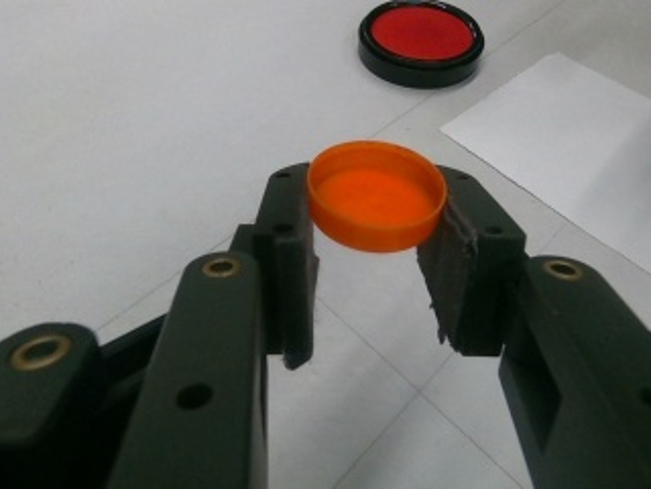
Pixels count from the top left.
From the camera's viewpoint, the closer of the spot at <39, 302> and the spot at <320, 74> is the spot at <39, 302>.
Measured from the camera, the spot at <151, 76> is 23.4 cm away.
From the viewpoint of this photo, the spot at <369, 60> is 23.3 cm away.
Of the spot at <86, 343> and the spot at <485, 363>, nearest the camera position is the spot at <86, 343>.
The spot at <385, 210> has a depth from the camera of 10.6 cm.
The distance from the spot at <320, 74> to the spot at <385, 210> is 15.6 cm.
The straight-line distance between the spot at <86, 343> and the spot at <485, 363> is 12.3 cm.
